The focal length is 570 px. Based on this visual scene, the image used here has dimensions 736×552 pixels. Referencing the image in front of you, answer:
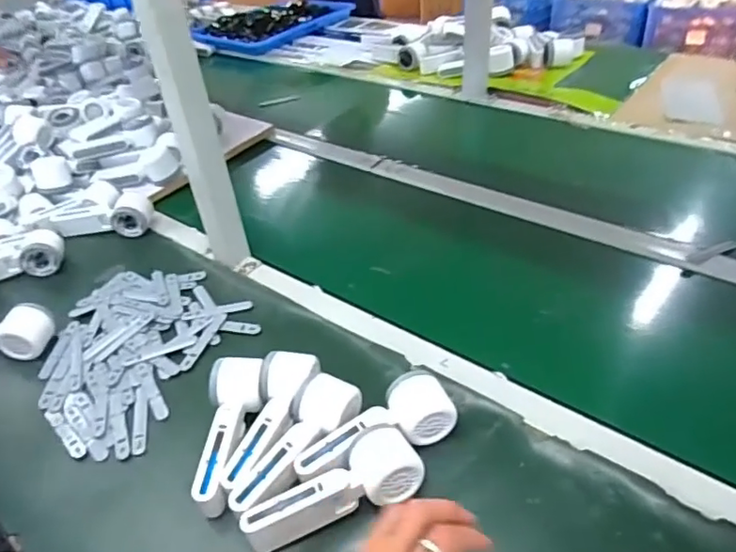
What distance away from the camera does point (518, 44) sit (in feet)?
4.437

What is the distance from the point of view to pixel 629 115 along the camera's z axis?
114.5cm

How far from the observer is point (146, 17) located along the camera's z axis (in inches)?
24.56

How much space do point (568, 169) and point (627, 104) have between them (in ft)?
0.612

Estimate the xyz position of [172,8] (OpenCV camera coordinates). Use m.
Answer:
(-0.221, -0.301, 0.627)

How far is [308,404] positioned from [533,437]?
0.751ft

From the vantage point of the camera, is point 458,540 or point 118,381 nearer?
point 458,540

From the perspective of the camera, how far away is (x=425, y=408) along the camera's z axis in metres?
0.569

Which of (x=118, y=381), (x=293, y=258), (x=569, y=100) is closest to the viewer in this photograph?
(x=118, y=381)

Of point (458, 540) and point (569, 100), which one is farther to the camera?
point (569, 100)

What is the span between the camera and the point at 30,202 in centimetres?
95.4

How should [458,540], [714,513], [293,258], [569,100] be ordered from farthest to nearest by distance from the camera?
[569,100] > [293,258] > [714,513] > [458,540]

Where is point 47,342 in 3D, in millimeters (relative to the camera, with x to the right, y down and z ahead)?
(-415, 86, 709)

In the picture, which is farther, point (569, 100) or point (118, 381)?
point (569, 100)

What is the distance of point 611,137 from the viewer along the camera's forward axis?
43.58 inches

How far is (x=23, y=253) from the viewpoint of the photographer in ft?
2.782

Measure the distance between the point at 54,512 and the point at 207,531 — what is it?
0.527ft

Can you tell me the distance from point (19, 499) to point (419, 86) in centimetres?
116.2

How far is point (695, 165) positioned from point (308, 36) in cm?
116.2

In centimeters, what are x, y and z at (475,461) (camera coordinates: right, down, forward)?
(10.5, 18.2, 56.2)

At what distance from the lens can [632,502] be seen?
1.688ft

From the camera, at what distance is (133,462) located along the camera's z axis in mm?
592

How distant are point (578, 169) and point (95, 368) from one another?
93.4cm
